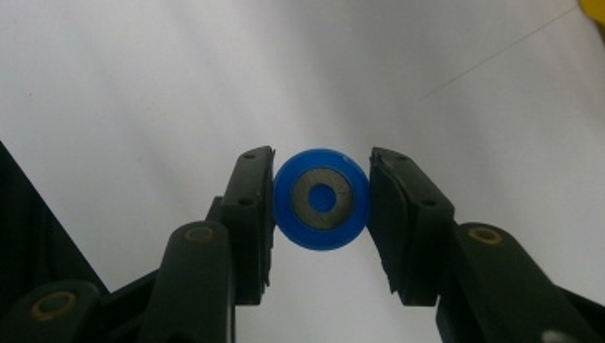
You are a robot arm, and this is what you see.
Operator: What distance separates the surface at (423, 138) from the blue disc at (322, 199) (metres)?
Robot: About 0.133 m
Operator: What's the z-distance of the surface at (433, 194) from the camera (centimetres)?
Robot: About 7.7 cm
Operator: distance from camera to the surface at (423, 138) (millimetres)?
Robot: About 205 mm
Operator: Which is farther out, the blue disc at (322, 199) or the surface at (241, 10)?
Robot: The surface at (241, 10)
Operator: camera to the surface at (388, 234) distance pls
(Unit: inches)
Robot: About 3.3 in
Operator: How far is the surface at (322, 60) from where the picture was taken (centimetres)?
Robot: About 19.5 cm
